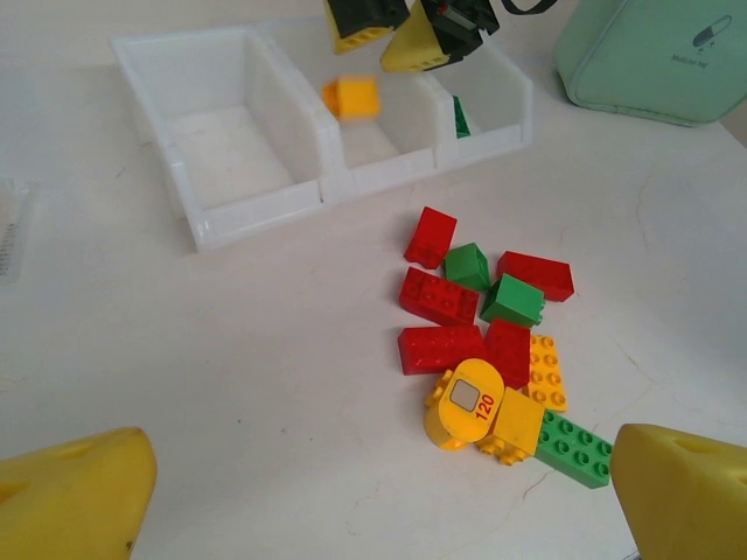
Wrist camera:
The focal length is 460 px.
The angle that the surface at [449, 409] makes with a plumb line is 86 deg.
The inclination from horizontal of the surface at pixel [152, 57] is 85 deg.
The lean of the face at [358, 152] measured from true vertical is 89 deg.
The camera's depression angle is 56 deg.
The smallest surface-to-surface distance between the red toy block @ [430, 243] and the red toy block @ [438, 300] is 19 mm.
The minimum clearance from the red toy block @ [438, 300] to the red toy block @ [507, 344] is 13 mm.
